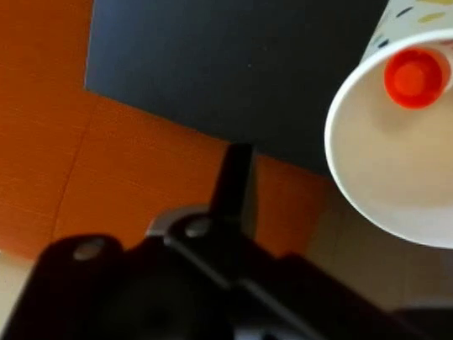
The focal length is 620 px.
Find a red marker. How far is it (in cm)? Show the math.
Location: (426, 68)
Endpoints: (430, 44), (439, 96)
Size in the image = √((439 - 430)² + (96 - 44)²) = 53 px
Physical size ≈ 1.7 cm
Depth = focal length × physical size / size in the image = 620 × 1.7 / 53 = 19.9 cm
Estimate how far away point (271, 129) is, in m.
0.346
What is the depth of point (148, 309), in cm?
11.1
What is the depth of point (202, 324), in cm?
11.6
